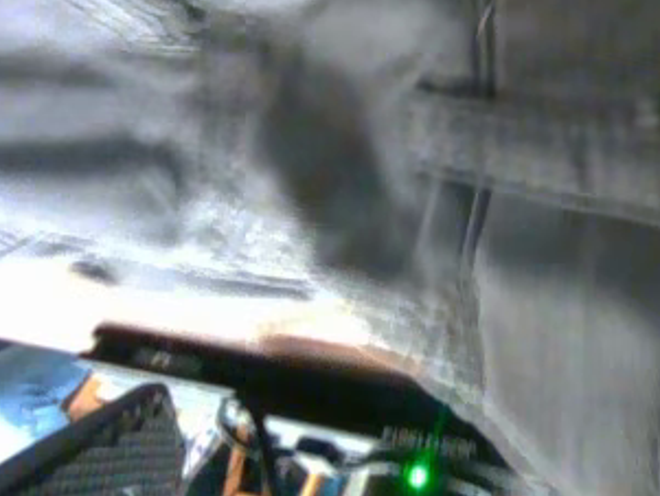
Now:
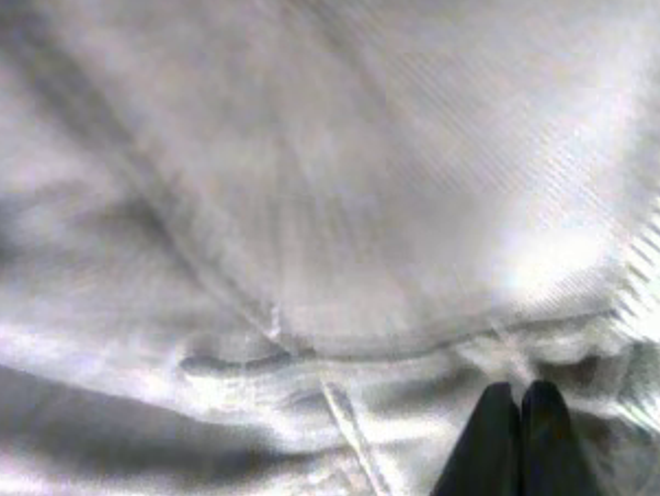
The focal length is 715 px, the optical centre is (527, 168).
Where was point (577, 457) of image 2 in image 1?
on the gripper
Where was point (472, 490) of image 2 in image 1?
on the gripper
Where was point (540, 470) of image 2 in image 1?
on the gripper
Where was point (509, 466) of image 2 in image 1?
on the gripper
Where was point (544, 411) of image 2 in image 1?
on the gripper
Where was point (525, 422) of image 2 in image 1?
on the gripper
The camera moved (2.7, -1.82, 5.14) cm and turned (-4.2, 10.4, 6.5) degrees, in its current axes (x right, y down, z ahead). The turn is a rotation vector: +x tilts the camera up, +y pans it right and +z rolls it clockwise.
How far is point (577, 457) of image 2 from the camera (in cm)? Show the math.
Match in image 1: it moves with the camera, so can't triangulate
Estimated depth ≈ 7.1 cm
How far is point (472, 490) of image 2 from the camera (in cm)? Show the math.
Match in image 1: it moves with the camera, so can't triangulate
Estimated depth ≈ 6.5 cm
